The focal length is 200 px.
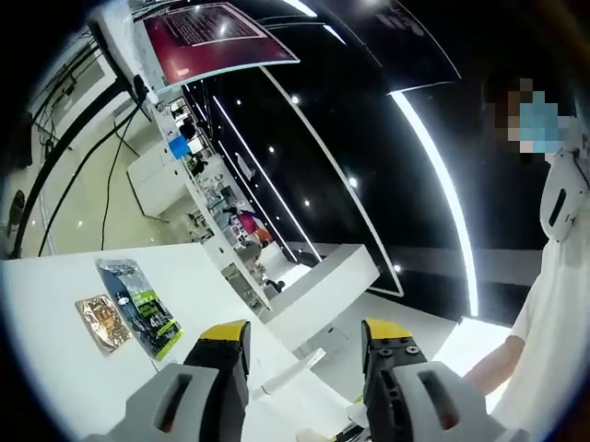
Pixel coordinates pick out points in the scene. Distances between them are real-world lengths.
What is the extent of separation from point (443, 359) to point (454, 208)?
6.475 ft

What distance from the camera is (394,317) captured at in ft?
9.607

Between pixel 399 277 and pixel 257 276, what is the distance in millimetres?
2516

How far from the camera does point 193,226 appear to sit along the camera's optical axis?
404.2cm

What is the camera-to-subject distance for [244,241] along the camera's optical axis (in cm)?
432.2

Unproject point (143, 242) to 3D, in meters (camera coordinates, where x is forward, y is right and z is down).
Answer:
(1.521, -1.677, 0.094)

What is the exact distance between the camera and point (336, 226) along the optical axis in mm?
3683

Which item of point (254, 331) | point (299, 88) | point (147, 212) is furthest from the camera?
point (299, 88)

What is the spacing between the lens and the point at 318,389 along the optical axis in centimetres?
80.3

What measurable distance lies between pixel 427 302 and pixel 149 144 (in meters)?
5.327

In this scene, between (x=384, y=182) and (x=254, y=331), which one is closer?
(x=254, y=331)

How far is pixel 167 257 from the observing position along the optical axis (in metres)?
0.411

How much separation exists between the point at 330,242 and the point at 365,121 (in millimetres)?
2673

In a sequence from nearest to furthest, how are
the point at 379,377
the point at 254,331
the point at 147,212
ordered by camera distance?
the point at 379,377
the point at 254,331
the point at 147,212

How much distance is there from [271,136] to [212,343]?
4.193m

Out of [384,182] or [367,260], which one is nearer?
[384,182]

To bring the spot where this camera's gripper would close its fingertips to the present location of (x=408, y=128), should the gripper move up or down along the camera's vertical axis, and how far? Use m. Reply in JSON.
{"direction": "up", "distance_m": 1.138}

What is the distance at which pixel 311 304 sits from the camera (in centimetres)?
277.9

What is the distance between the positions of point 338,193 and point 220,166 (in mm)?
3357

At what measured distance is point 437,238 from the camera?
6.616ft

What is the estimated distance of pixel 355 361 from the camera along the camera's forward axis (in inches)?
98.19

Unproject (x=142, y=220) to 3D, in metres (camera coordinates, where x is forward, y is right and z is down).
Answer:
(1.737, -1.937, -0.158)

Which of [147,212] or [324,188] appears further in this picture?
[324,188]

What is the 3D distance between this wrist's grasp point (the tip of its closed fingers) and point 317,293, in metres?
2.836

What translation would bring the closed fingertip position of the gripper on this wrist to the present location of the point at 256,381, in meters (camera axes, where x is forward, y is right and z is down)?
(0.237, -0.111, 0.309)

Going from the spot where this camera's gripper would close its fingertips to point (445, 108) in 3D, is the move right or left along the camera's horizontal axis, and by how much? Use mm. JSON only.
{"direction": "right", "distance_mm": 1236}

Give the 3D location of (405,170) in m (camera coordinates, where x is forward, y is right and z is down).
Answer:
(1.934, 1.163, -0.722)
